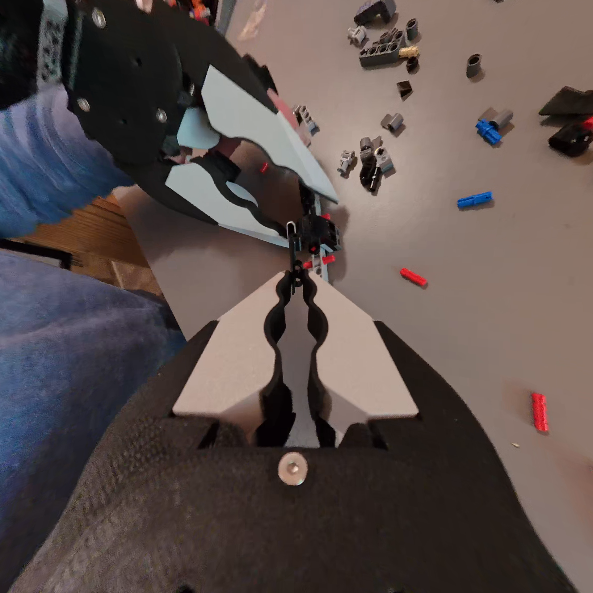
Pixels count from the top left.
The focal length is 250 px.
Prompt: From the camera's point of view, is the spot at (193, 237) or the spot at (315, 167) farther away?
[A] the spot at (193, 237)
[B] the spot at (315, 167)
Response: A

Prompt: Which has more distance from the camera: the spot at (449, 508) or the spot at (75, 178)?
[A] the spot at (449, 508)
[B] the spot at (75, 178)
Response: B

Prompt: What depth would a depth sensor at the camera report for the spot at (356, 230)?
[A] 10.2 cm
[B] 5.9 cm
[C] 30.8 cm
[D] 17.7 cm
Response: D

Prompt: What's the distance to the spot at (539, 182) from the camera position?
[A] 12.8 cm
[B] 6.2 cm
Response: A

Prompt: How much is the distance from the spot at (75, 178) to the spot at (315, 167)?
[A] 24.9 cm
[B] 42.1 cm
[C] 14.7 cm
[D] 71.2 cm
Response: A

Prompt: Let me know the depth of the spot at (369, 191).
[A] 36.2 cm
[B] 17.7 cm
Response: B

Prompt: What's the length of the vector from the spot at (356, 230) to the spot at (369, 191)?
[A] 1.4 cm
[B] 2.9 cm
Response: B

